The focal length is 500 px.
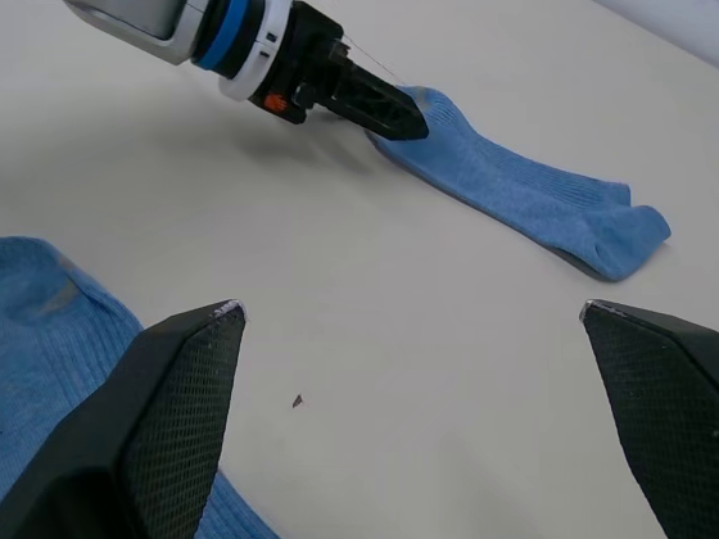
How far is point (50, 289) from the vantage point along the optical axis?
0.228 m

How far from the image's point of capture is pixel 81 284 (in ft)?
0.743

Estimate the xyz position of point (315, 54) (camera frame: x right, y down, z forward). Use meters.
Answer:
(-0.025, -0.120, 0.279)

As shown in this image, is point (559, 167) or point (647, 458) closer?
point (647, 458)

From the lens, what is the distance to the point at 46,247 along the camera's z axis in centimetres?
23.6

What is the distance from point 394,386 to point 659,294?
186mm

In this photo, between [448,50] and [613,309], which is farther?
[448,50]

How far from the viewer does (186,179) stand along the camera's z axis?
287mm

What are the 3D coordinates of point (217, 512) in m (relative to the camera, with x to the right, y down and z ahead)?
(-0.050, 0.086, 0.180)

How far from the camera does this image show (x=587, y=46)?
525 millimetres

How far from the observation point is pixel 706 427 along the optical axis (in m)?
0.066

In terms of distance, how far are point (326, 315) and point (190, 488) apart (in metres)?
0.167

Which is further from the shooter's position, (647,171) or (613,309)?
(647,171)

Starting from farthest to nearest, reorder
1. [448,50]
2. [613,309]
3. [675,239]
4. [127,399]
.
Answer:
[448,50] > [675,239] > [613,309] > [127,399]

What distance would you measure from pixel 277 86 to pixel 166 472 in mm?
253

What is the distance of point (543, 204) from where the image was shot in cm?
32.6

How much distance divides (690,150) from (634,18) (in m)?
0.292

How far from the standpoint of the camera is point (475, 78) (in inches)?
16.91

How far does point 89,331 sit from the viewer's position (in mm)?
217

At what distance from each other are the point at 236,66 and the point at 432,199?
0.137 meters

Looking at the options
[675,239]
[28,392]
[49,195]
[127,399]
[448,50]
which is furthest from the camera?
[448,50]

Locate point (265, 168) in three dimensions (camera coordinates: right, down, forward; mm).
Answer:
(-57, -61, 306)

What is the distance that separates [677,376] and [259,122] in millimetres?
308
